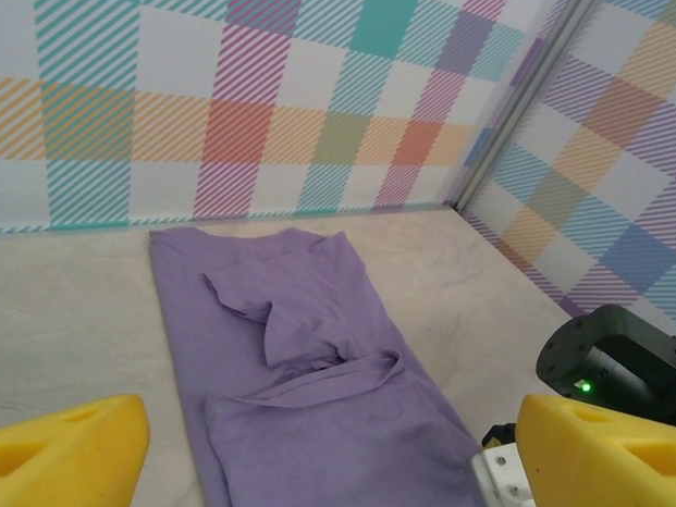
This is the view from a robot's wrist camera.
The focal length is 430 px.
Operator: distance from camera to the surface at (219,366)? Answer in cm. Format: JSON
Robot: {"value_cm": 42.4}
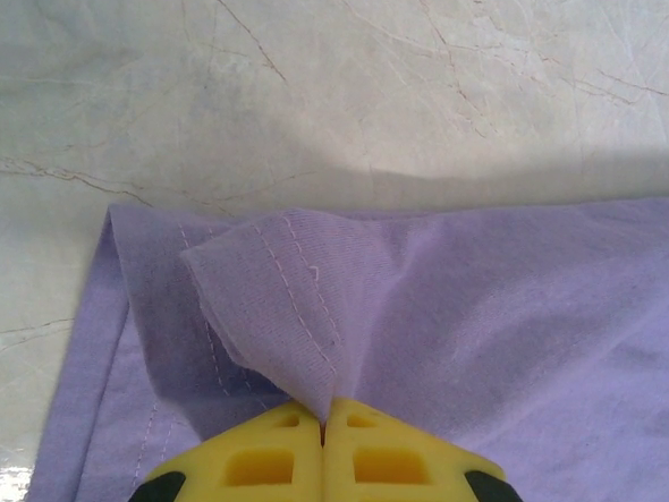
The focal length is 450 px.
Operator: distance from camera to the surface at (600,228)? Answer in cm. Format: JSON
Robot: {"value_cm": 16.2}
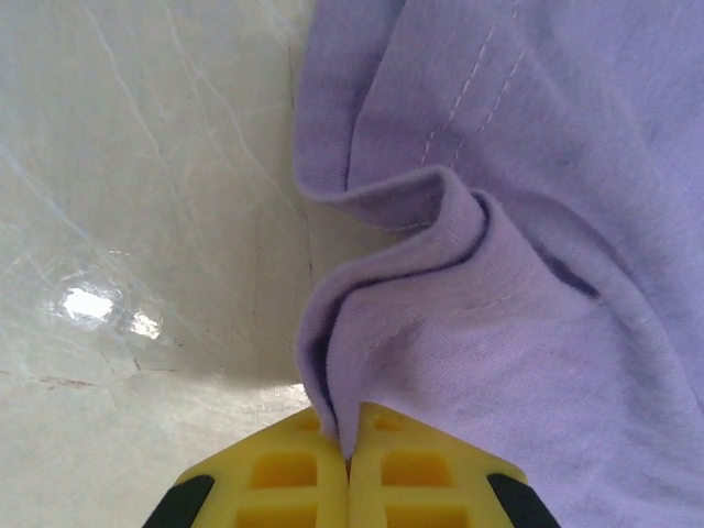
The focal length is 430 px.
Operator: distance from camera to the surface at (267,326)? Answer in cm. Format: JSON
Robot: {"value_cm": 9.6}
